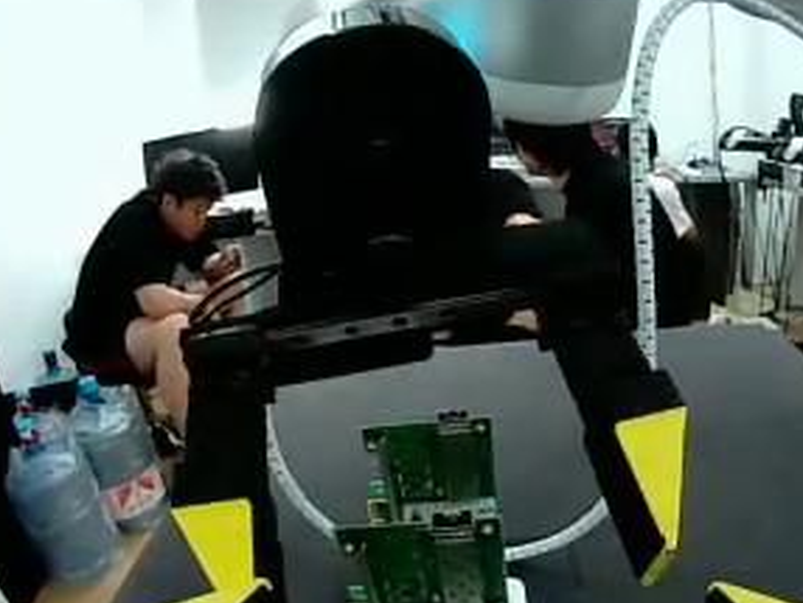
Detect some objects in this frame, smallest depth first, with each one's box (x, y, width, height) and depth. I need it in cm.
1. green circuit board: [362, 412, 135, 110]; 28.6 cm
2. clear plastic water bottle: [6, 418, 112, 163]; 124.5 cm
3. clear plastic water bottle: [73, 376, 90, 157]; 146.2 cm
4. black computer monitor: [143, 126, 118, 68]; 260.2 cm

